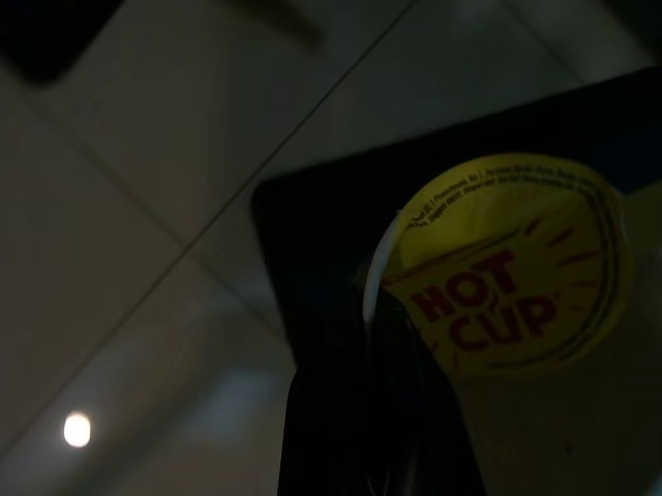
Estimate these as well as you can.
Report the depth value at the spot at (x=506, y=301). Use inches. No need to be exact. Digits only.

6

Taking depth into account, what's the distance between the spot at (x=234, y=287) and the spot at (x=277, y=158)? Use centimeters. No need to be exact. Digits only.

20

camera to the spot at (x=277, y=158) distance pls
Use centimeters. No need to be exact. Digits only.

63

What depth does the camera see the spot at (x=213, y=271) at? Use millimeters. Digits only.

630

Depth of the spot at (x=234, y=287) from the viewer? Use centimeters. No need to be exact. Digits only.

63

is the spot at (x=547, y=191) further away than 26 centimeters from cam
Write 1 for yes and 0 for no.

0

